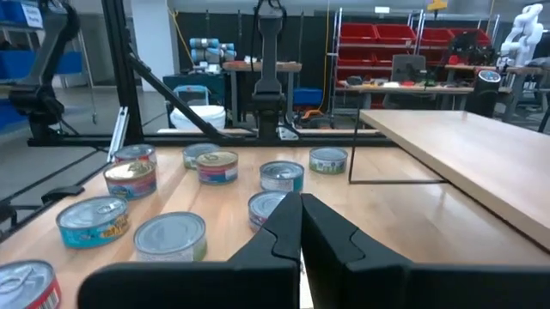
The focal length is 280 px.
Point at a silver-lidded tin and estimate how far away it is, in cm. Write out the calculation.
Location: (168, 237)
Opposite edges: (134, 236), (204, 236)
Size in the image = 204 - 134 = 70 px
True size: about 8.5 cm
Depth = focal length * true size / size in the image = 280 * 8.5 / 70 = 34.0 cm
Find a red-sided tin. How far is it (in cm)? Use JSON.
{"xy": [29, 284], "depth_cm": 26.6}
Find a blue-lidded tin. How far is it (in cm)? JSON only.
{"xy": [92, 221], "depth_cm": 36.4}
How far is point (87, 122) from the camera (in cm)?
389.0
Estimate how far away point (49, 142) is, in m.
0.749
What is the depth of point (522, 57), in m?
2.989
